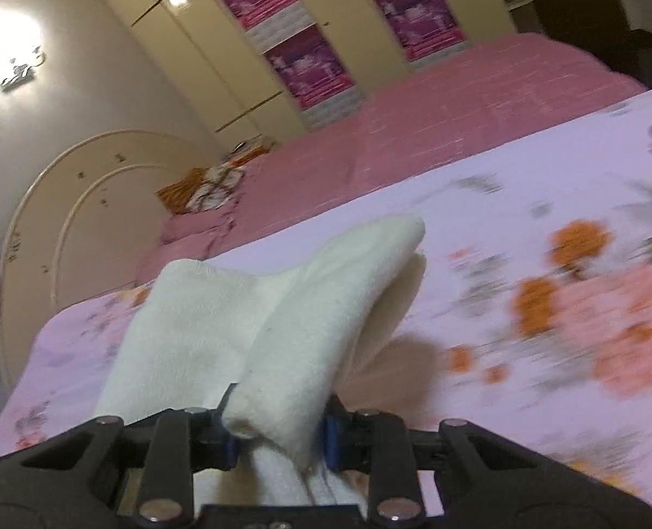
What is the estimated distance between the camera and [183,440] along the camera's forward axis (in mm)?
74

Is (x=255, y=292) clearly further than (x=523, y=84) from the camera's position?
No

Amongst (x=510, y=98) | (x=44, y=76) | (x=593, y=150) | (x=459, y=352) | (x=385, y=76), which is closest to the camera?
(x=459, y=352)

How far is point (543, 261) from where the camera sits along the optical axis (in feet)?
0.948

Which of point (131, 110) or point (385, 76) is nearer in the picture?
point (131, 110)

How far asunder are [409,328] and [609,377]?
164 millimetres

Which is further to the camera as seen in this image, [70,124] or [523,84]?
[70,124]

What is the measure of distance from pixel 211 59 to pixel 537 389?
2.651 m

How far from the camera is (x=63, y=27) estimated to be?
1627 mm

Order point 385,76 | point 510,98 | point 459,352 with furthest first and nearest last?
1. point 385,76
2. point 510,98
3. point 459,352

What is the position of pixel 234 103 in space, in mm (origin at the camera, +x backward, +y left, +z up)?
(-2485, 579, 1078)

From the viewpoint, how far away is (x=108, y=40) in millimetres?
1947

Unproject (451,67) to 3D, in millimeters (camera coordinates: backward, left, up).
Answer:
(-1630, -585, 901)

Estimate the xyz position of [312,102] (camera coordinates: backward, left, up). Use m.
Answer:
(-2.452, 0.066, 1.039)

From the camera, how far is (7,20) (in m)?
1.274

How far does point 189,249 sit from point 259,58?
1.452 m

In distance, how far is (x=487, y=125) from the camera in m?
1.061

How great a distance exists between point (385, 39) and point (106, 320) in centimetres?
225.4

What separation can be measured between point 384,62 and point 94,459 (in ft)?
8.439

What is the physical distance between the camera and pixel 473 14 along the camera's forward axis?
6.534 feet

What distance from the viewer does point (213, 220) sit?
1723 millimetres

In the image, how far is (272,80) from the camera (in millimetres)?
2377

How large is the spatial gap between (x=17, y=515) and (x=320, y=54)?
2.589 meters
